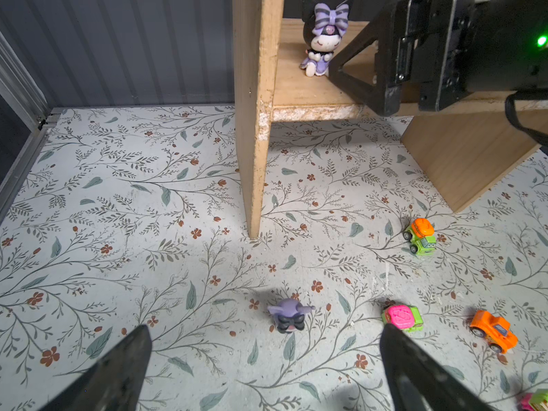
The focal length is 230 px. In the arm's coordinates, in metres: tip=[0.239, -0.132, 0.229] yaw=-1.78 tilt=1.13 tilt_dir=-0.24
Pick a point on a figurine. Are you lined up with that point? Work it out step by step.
Figurine: pixel (288, 311)
Where the gripper would land if lowered vertically: (250, 378)
Error right in the image ~ 0.042 m
Error up in the image ~ 0.055 m
Image right, in the arm's axes = (cos(yaw), sin(yaw)) = (cos(-1.78), sin(-1.78)) = (-0.208, -0.978)
Image up, in the arm's axes = (-sin(yaw), cos(yaw)) = (0.978, -0.208)
Move = error right * image right + error up * image up = 0.042 * (-0.208, -0.978) + 0.055 * (0.978, -0.208) = (0.045, -0.053) m
Goal = tip + move = (0.239, -0.132) + (0.045, -0.053) = (0.284, -0.185) m
Length of the move = sqrt(0.045**2 + (-0.053)**2) = 0.070 m
Lined up (within 0.02 m)? 0.070 >= 0.02, so no
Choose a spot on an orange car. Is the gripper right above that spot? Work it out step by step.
Orange car: pixel (487, 326)
Where the gripper would land if lowered vertically: (250, 378)
Error right in the image ~ 0.306 m
Error up in the image ~ 0.048 m
Image right, in the arm's axes = (cos(yaw), sin(yaw)) = (cos(-1.78), sin(-1.78)) = (-0.208, -0.978)
Image up, in the arm's axes = (-sin(yaw), cos(yaw)) = (0.978, -0.208)
Move = error right * image right + error up * image up = 0.306 * (-0.208, -0.978) + 0.048 * (0.978, -0.208) = (-0.017, -0.309) m
Goal = tip + move = (0.239, -0.132) + (-0.017, -0.309) = (0.222, -0.441) m
Length of the move = sqrt((-0.017)**2 + (-0.309)**2) = 0.309 m
Lined up (within 0.02 m)? 0.309 >= 0.02, so no
